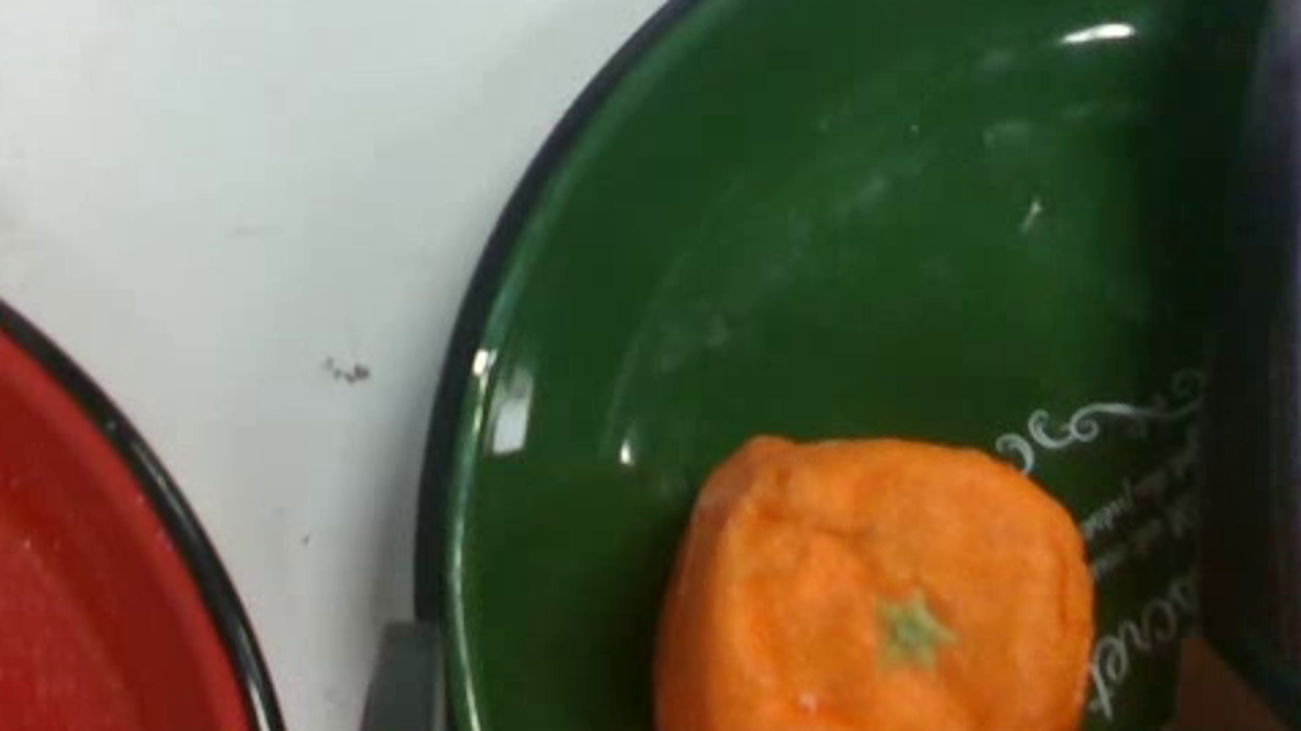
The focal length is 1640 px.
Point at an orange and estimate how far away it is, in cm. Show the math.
Pixel: (874, 650)
Endpoints: (659, 639), (1085, 681)
Size in pixels = √((1085 - 659)² + (681 - 639)²) = 428 px
Actual size ≈ 5.4 cm
Depth = focal length · actual size / size in pixels = 1640 · 5.4 / 428 = 20.7 cm
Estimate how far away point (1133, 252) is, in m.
0.259
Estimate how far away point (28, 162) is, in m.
0.280
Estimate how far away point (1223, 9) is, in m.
0.259
